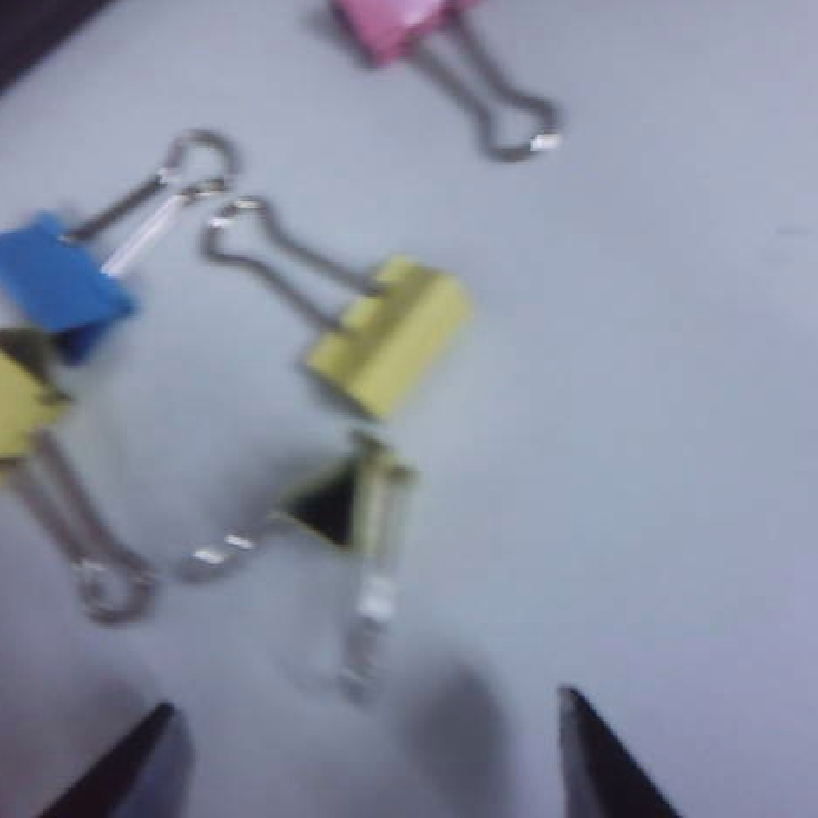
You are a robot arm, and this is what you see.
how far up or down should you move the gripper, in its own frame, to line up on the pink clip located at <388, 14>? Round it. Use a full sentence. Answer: In the gripper's frame, the vertical correction needed to align with the pink clip located at <388, 14> is 7 centimeters up.
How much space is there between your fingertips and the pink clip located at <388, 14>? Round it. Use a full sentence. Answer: The pink clip located at <388, 14> sits 12 centimeters from the gripper's fingertips.
